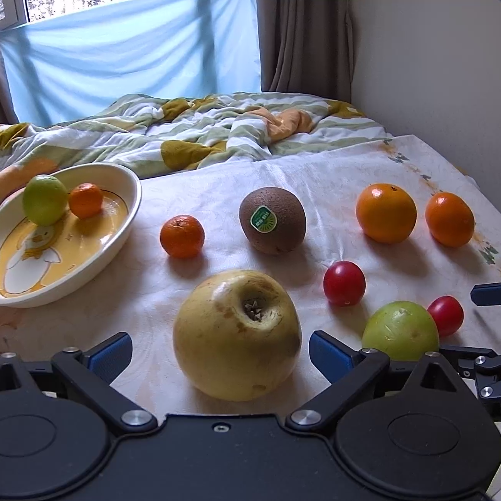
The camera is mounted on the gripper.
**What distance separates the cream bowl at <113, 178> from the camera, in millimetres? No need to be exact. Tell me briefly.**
About 281 mm.

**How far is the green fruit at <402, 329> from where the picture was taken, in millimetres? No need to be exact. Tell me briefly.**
Depth: 129 mm.

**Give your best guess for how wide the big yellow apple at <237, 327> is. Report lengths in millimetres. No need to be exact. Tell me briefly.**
About 61 mm across.

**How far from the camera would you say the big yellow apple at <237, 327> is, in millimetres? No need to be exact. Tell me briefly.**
About 119 mm.

